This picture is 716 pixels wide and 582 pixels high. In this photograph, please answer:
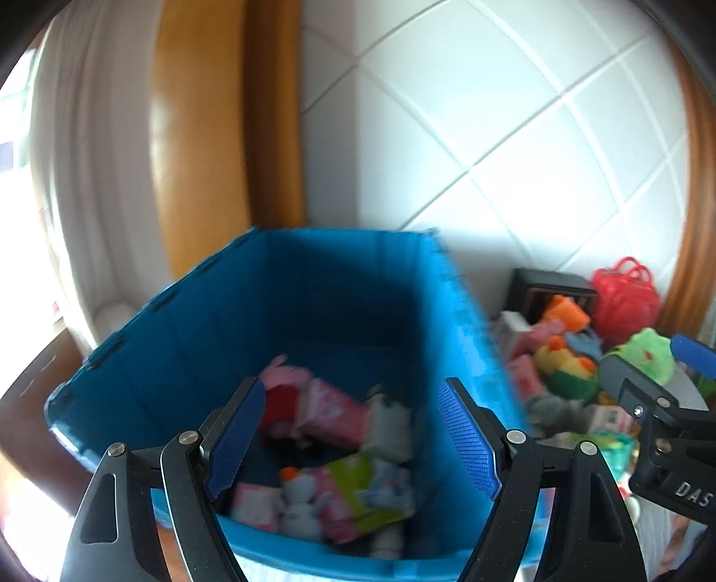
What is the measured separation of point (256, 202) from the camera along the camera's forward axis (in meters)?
0.629

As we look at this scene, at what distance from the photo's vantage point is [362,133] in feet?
2.013

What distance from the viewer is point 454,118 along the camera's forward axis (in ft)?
1.836

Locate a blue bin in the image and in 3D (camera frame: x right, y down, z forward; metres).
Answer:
(157, 314), at (-0.256, 0.010, 0.296)

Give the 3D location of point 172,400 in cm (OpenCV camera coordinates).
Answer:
(-25.0, 13.0, 30.8)

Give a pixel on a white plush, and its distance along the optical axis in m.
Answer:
(300, 497), 0.313 m

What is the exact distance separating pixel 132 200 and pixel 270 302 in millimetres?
827

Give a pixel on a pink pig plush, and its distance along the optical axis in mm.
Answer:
(287, 376), 513 mm

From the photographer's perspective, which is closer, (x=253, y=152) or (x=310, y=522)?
(x=310, y=522)

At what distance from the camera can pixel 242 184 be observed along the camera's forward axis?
565 mm

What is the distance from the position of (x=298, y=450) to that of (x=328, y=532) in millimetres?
167

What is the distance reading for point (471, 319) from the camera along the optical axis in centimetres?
25.5

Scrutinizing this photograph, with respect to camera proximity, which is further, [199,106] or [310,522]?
[199,106]

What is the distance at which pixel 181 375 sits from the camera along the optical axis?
0.334 meters

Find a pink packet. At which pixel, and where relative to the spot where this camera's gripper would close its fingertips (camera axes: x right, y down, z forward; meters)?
(331,412), offset (-0.034, 0.134, 0.288)

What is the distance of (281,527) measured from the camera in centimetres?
28.3

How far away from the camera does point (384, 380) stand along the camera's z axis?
597 millimetres

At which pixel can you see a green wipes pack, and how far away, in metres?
(367,484), 0.330 metres

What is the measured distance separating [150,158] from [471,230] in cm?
113.3

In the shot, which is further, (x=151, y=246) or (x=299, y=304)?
(x=151, y=246)

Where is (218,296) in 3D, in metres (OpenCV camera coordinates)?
(-0.232, -0.018, 0.435)

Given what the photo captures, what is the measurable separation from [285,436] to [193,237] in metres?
0.569
